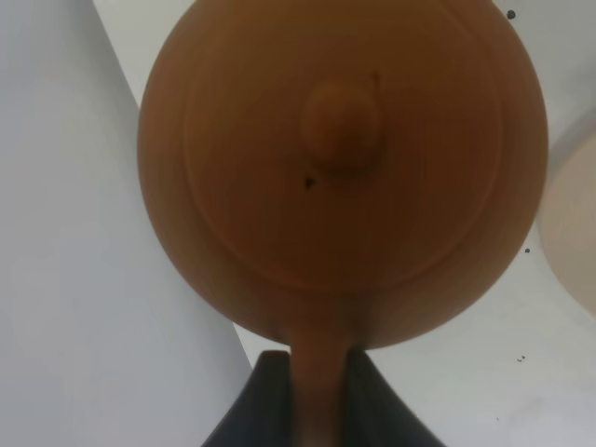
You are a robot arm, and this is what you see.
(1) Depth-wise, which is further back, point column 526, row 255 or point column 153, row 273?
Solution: point column 153, row 273
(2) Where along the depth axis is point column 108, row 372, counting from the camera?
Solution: about 340mm
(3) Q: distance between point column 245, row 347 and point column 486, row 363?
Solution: about 144mm
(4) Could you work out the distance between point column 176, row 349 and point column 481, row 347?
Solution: about 179mm
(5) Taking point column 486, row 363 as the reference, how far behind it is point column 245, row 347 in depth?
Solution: about 82mm
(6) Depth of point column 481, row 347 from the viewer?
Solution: about 257mm
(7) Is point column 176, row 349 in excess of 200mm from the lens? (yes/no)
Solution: yes
